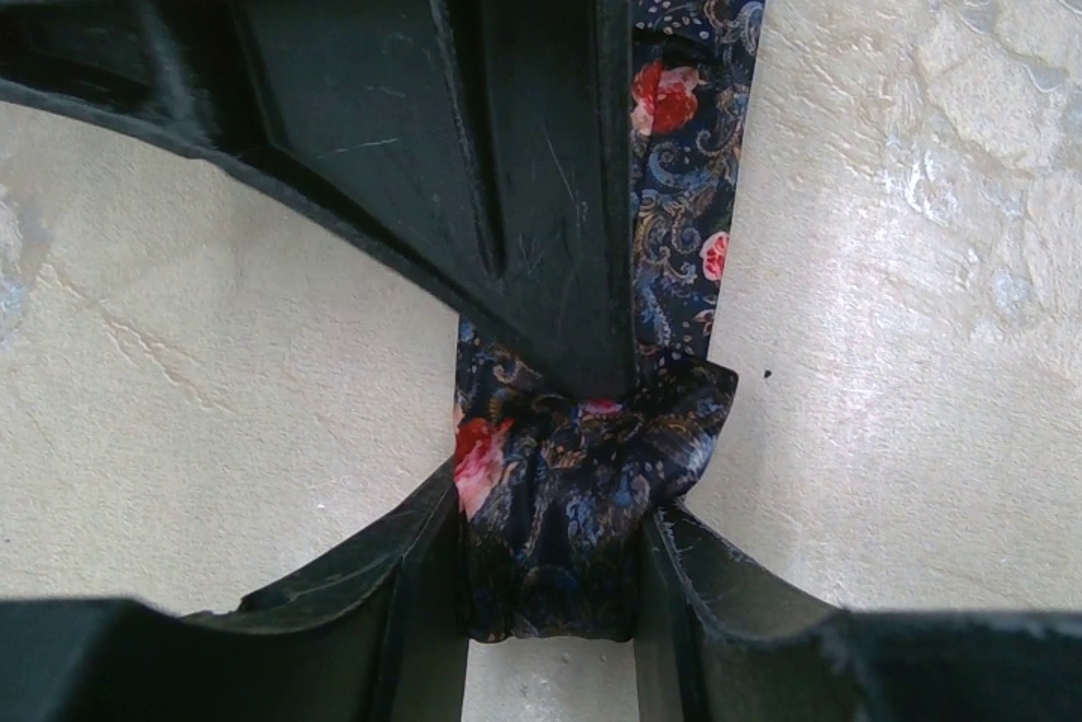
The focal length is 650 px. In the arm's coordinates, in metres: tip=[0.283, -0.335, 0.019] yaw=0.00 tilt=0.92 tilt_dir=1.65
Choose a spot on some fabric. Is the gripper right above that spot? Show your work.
Fabric: at (568, 462)
Going straight down, the gripper lands at: (555, 470)
Offset right in the picture ~ 0.005 m
Offset up in the picture ~ 0.003 m
Picture right, in the arm's axes = (cos(yaw), sin(yaw)) = (cos(0.00), sin(0.00)) = (1.000, 0.000)
Picture up, in the arm's axes = (-sin(yaw), cos(yaw)) = (0.000, 1.000)
Move = offset right * picture right + offset up * picture up = 0.005 * (1.000, 0.000) + 0.003 * (0.000, 1.000) = (0.005, 0.003) m
New position = tip + move = (0.283, -0.335) + (0.005, 0.003) = (0.288, -0.332) m
Distance to move = sqrt(0.005**2 + 0.003**2) = 0.006 m
Lined up (within 0.02 m)? 0.006 < 0.02, so yes
